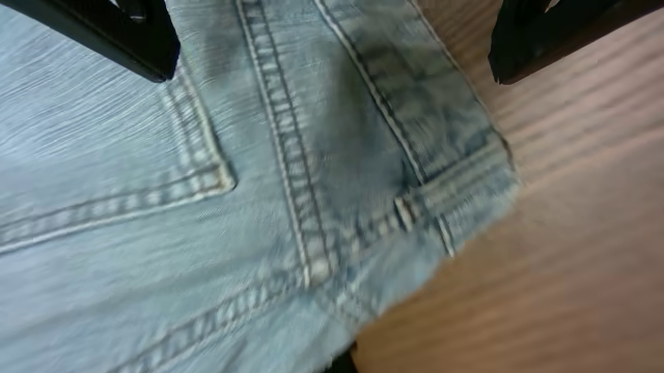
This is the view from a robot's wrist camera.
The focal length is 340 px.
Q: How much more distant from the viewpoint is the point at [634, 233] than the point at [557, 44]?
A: About 9.0 cm
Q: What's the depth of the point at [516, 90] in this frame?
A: About 16.6 cm
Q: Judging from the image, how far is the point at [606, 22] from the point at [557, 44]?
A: About 0.9 cm
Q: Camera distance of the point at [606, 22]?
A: About 6.0 cm
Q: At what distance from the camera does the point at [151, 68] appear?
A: About 8.3 cm
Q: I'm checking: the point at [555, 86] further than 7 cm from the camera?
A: Yes
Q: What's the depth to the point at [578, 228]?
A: About 16.8 cm
